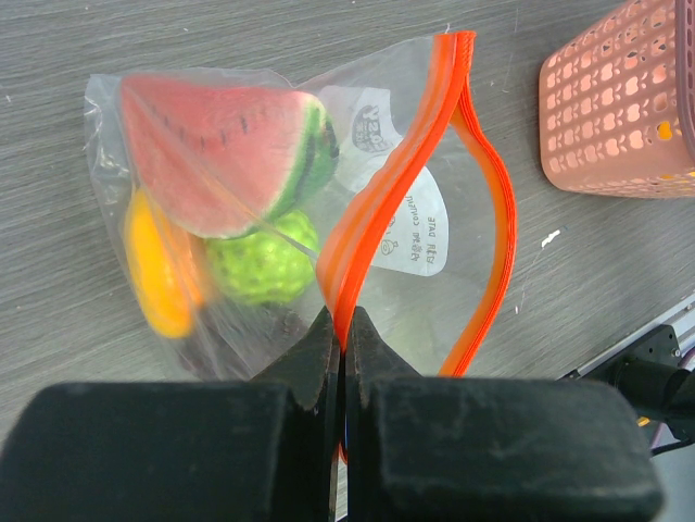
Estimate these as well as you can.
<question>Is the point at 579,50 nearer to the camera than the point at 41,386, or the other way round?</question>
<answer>That would be the point at 41,386.</answer>
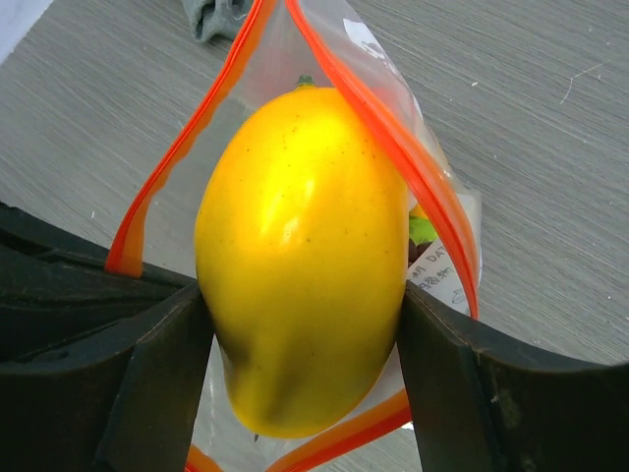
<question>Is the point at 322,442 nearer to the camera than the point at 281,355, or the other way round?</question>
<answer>That would be the point at 281,355.</answer>
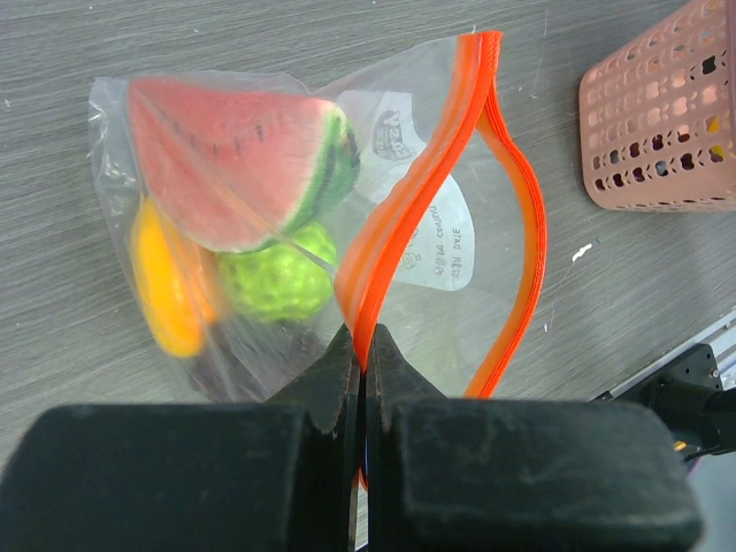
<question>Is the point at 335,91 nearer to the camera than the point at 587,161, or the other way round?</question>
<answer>That would be the point at 335,91.</answer>
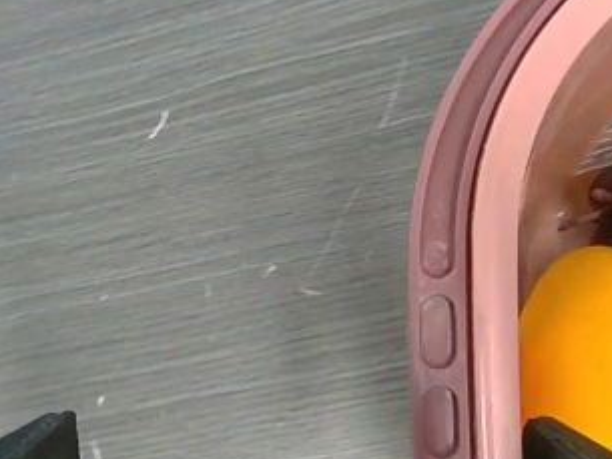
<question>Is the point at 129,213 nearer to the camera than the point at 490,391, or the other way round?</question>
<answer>That would be the point at 490,391.</answer>
